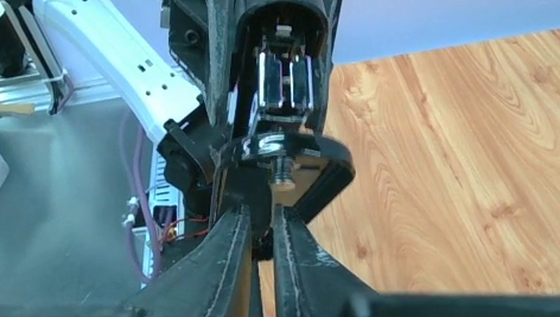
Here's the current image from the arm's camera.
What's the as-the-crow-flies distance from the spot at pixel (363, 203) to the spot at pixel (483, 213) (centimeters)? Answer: 13.4 centimeters
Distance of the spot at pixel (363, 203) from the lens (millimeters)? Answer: 613 millimeters
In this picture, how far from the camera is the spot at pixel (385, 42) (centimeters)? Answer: 84.9 centimeters
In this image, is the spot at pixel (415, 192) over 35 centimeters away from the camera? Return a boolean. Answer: True
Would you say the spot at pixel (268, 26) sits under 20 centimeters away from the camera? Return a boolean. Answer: True
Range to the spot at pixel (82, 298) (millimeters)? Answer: 561 millimeters
